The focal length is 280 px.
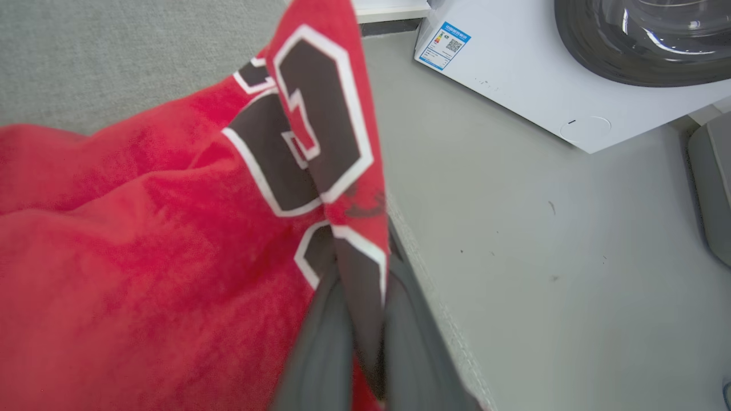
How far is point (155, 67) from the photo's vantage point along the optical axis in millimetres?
130

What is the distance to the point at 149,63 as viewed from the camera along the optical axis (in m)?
0.129

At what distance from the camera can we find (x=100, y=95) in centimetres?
11.5

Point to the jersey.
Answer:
[142, 257]

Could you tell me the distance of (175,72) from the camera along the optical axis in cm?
13.3

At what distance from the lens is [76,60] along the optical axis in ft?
0.380

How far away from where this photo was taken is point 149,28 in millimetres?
135

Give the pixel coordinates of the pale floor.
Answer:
(543, 257)

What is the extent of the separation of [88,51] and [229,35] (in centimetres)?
6.5

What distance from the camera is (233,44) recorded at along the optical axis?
0.153 metres

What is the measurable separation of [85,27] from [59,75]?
30 mm

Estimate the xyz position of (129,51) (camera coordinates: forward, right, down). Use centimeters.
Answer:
(12.7, -11.1, -7.2)

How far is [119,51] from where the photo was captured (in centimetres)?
12.5

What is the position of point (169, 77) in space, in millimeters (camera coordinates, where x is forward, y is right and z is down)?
(131, -93, -60)
